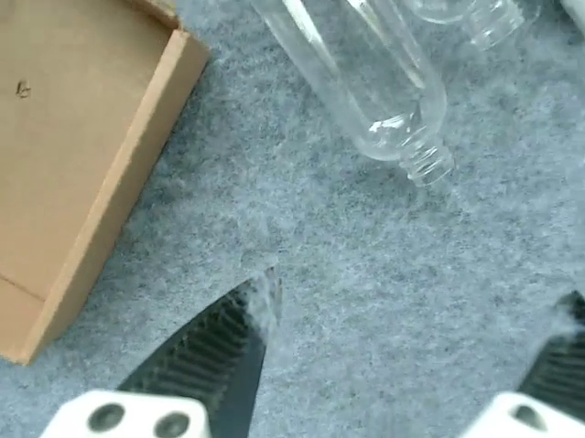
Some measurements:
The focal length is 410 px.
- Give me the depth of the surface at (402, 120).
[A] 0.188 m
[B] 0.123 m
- [A]
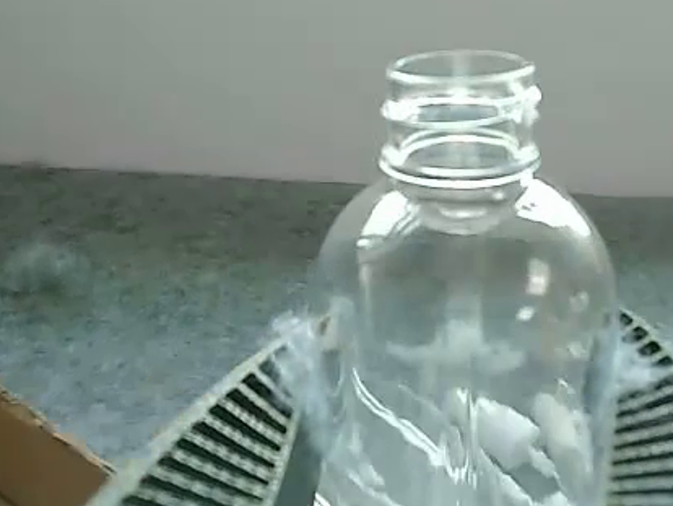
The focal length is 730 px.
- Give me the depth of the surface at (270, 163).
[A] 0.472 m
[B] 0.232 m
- [A]
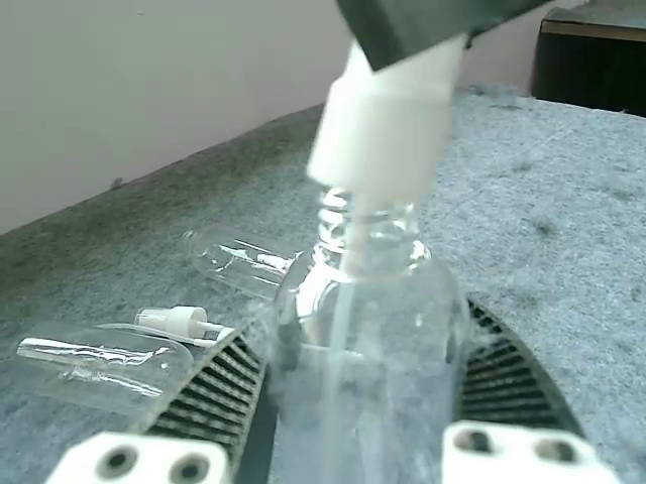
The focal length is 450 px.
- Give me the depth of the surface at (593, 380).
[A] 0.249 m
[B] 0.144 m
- [A]
